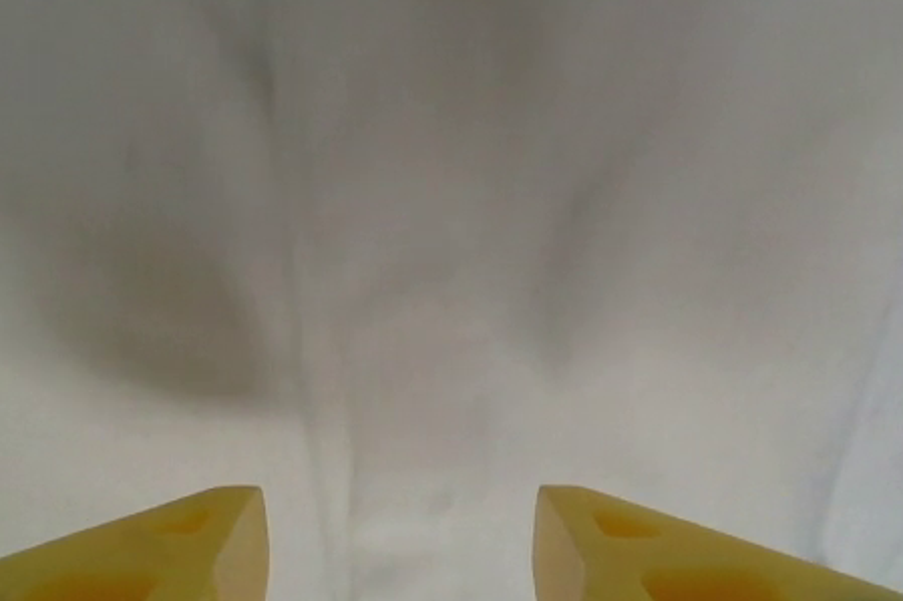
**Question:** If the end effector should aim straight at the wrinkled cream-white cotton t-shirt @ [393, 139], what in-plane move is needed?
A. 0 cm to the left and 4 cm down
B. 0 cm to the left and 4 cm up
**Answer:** B

